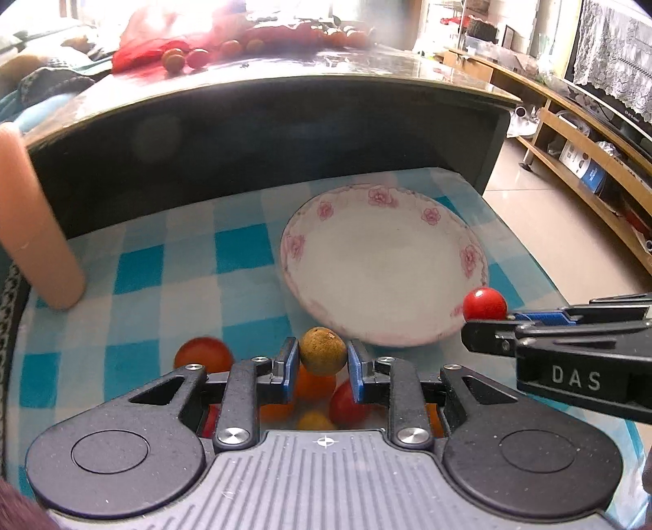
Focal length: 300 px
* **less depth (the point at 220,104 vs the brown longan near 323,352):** The brown longan near 323,352
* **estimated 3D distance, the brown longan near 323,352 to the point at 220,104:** 24.4 cm
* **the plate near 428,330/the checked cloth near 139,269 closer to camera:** The plate
